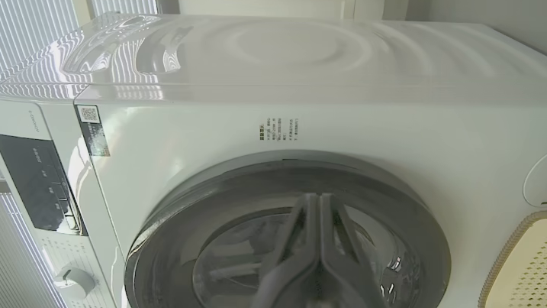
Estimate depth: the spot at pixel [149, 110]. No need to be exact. around 45 cm
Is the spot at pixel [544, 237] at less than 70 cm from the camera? yes
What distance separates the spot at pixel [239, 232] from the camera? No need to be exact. around 54 cm
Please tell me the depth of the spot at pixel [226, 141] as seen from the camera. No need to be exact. around 47 cm
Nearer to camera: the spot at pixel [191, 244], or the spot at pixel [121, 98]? the spot at pixel [121, 98]
